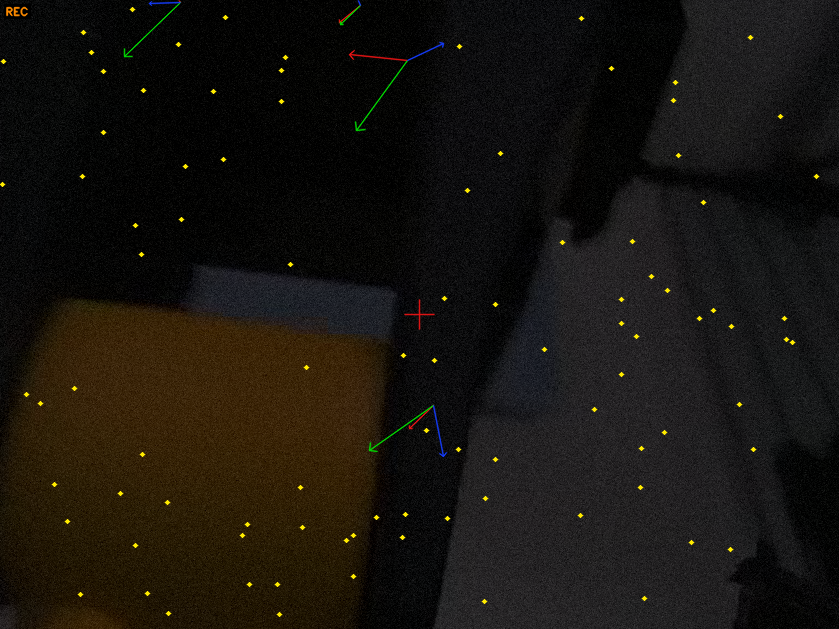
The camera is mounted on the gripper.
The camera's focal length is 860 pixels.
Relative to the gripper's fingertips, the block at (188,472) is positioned 1.1 cm left, 2.8 cm up and 1.0 cm back.
